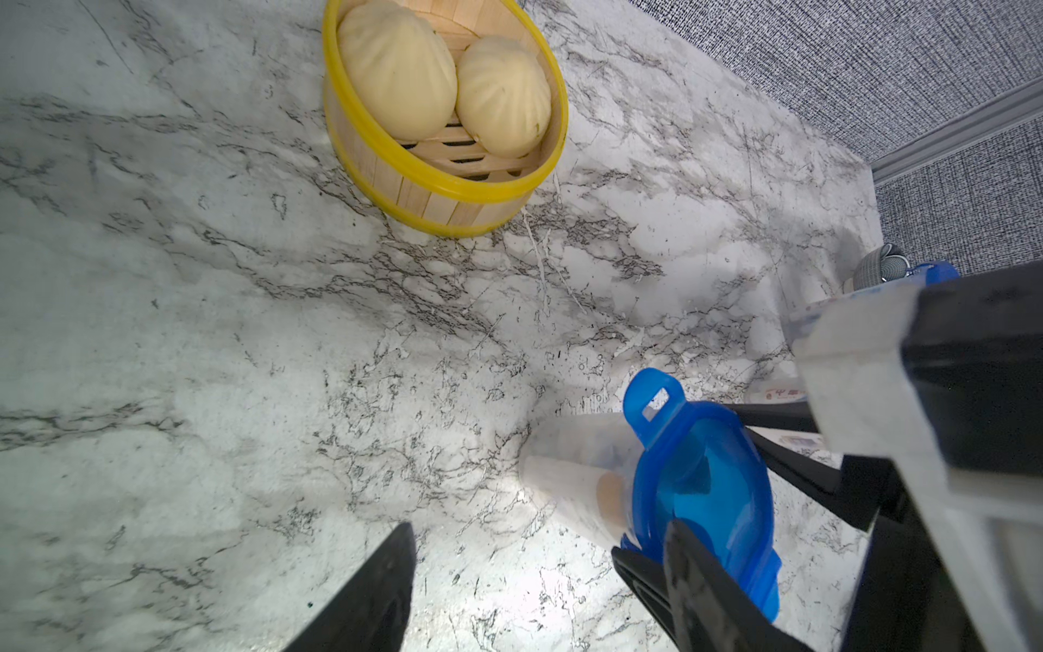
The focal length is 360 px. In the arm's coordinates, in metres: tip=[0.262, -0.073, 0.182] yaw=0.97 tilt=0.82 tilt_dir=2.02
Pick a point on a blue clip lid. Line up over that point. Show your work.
Blue clip lid: at (701, 478)
Where the gripper would land: (413, 466)
Gap right in the picture ~ 0.094 m
Gap up in the picture ~ 0.005 m, after correcting for the viewing angle (in raw pixels, the point is below the landing spot)
Picture right, in the arm's axes = (cos(yaw), sin(yaw)) = (cos(0.97), sin(0.97)) = (0.565, 0.825)
Picture up, in the arm's axes = (-sin(yaw), cos(yaw)) = (-0.825, 0.565)
Move = gap right * picture right + gap up * picture up = 0.094 * (0.565, 0.825) + 0.005 * (-0.825, 0.565) = (0.049, 0.080) m
New position = tip + move = (0.262, -0.073) + (0.049, 0.080) = (0.311, 0.007) m
Distance to move = sqrt(0.049**2 + 0.080**2) = 0.094 m
Lined up before moving (within 0.02 m)? 0.094 >= 0.02, so no
